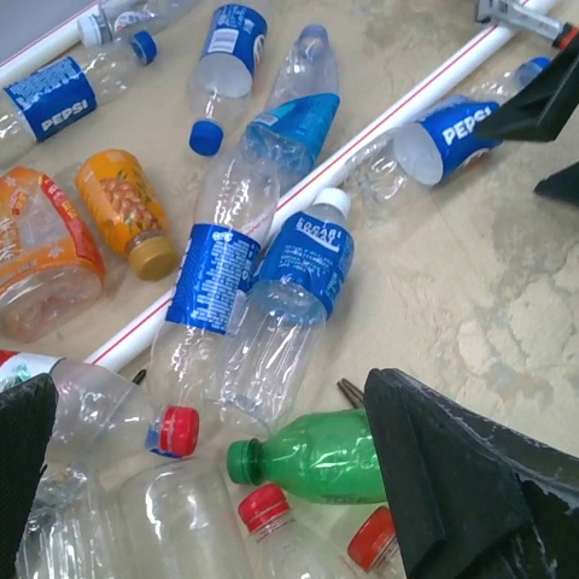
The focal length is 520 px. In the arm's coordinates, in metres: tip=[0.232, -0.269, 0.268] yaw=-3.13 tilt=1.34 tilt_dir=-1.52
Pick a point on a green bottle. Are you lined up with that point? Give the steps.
Green bottle: at (319, 457)
Going straight down, the gripper lands at: (288, 491)
Error right in the picture ≈ 0.022 m
Error up in the picture ≈ 0.018 m
Picture right, in the arm's axes = (cos(yaw), sin(yaw)) = (cos(-3.13), sin(-3.13)) = (-1.000, -0.012)
Picture up, in the arm's axes = (-sin(yaw), cos(yaw)) = (0.012, -1.000)
Move = error right × picture right + error up × picture up = 0.022 × (-1.000, -0.012) + 0.018 × (0.012, -1.000) = (-0.022, -0.018) m
New position = tip + move = (0.232, -0.269) + (-0.022, -0.018) = (0.210, -0.287) m
Length of the move = √((-0.022)² + (-0.018)²) = 0.028 m
Lined up (within 0.02 m)? 0.028 ≥ 0.02, so no
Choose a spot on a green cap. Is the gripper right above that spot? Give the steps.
Green cap: at (244, 451)
Going straight down, the gripper lands at: (288, 491)
Error right in the picture ≈ -0.030 m
Error up in the picture ≈ 0.027 m
Picture right, in the arm's axes = (cos(yaw), sin(yaw)) = (cos(-3.13), sin(-3.13)) = (-1.000, -0.012)
Picture up, in the arm's axes = (-sin(yaw), cos(yaw)) = (0.012, -1.000)
Move = error right × picture right + error up × picture up = -0.030 × (-1.000, -0.012) + 0.027 × (0.012, -1.000) = (0.030, -0.027) m
New position = tip + move = (0.232, -0.269) + (0.030, -0.027) = (0.262, -0.296) m
Length of the move = √(0.030² + (-0.027)²) = 0.040 m
Lined up (within 0.02 m)? 0.040 ≥ 0.02, so no
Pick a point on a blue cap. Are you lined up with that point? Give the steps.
Blue cap: at (205, 135)
Going straight down, the gripper lands at: (288, 491)
Error right in the picture ≈ -0.063 m
Error up in the picture ≈ 0.310 m
Picture right, in the arm's axes = (cos(yaw), sin(yaw)) = (cos(-3.13), sin(-3.13)) = (-1.000, -0.012)
Picture up, in the arm's axes = (-sin(yaw), cos(yaw)) = (0.012, -1.000)
Move = error right × picture right + error up × picture up = -0.063 × (-1.000, -0.012) + 0.310 × (0.012, -1.000) = (0.067, -0.309) m
New position = tip + move = (0.232, -0.269) + (0.067, -0.309) = (0.299, -0.578) m
Length of the move = √(0.067² + (-0.309)²) = 0.316 m
Lined up (within 0.02 m)? 0.316 ≥ 0.02, so no
